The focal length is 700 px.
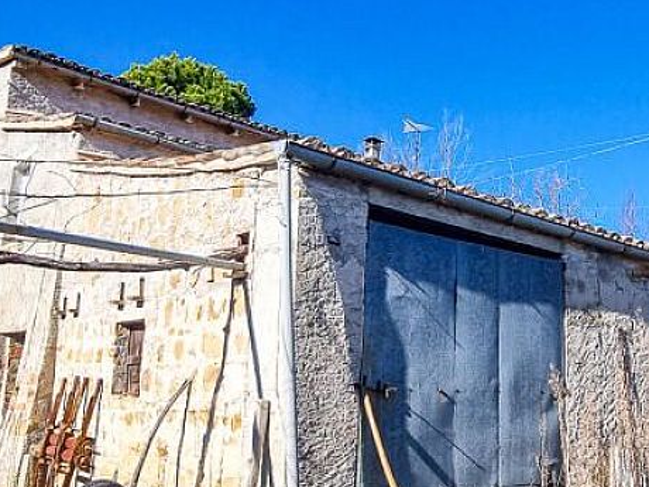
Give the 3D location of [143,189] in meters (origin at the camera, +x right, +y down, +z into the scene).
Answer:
(-1.84, -0.54, 7.21)

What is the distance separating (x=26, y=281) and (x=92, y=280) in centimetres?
240

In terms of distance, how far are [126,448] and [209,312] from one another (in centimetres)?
180

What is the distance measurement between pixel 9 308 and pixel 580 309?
771cm

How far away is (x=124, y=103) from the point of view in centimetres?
1223

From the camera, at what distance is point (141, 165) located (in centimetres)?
722

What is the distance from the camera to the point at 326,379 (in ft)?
16.7

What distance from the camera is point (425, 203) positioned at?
6.08m

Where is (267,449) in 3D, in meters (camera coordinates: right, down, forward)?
(-0.40, 1.46, 4.91)

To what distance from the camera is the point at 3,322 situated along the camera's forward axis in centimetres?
1003

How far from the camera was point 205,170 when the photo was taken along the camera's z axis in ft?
20.1

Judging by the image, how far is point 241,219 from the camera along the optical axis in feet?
18.7

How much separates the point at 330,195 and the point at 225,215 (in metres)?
1.03

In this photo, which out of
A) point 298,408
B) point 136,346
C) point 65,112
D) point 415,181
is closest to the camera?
point 298,408

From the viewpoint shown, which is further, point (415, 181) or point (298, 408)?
point (415, 181)

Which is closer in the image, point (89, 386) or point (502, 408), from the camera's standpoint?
point (502, 408)

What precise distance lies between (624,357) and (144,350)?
16.8 feet

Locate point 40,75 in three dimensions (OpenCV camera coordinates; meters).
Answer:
(-4.72, -2.78, 11.96)

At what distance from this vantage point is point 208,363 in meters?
5.70

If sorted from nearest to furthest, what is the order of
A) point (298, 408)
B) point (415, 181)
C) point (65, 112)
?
point (298, 408), point (415, 181), point (65, 112)

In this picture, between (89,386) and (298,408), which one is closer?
(298,408)

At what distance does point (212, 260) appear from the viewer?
17.0ft

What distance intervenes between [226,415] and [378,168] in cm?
226
